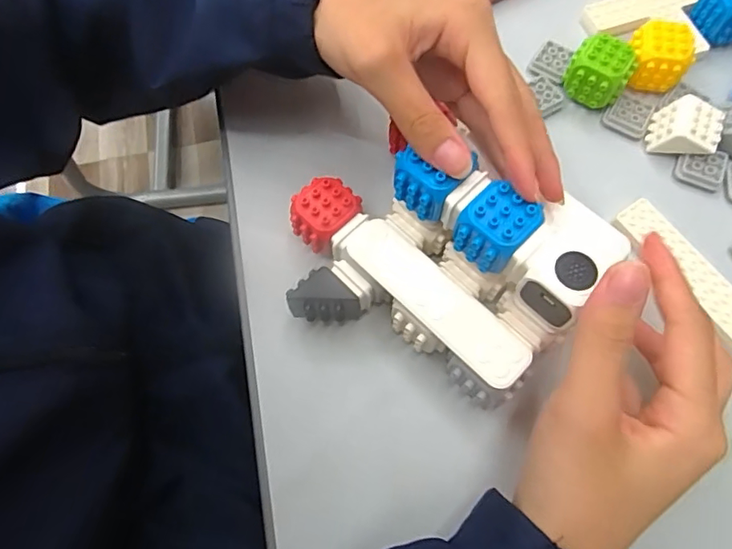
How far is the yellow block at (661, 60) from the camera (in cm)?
33.6
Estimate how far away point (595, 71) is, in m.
0.320
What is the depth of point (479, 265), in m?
0.222
